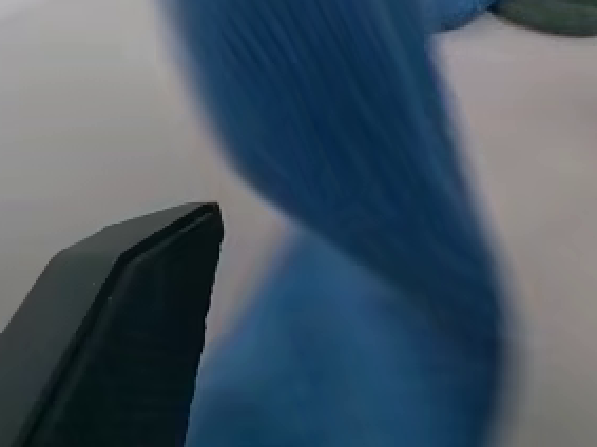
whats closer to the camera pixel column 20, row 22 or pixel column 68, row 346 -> pixel column 68, row 346
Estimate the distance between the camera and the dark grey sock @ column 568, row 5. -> 13.5 inches
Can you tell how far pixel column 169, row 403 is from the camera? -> 3.4 inches
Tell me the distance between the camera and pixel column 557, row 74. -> 12.2 inches
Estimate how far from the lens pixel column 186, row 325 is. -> 3.6 inches
